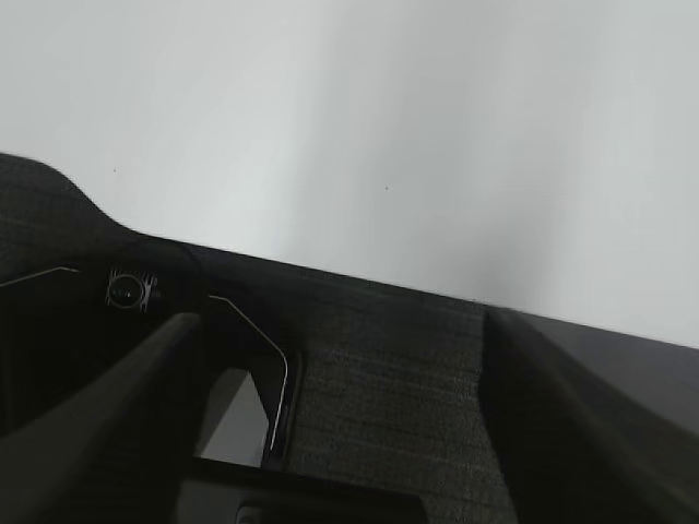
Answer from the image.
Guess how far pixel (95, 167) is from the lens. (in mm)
The depth is 268mm.
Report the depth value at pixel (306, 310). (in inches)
That's 39.7in.
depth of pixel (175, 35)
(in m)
It's 0.267m away.
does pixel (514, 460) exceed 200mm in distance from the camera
no
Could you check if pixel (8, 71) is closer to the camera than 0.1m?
no
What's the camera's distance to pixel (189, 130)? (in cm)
It's about 26.8cm away.
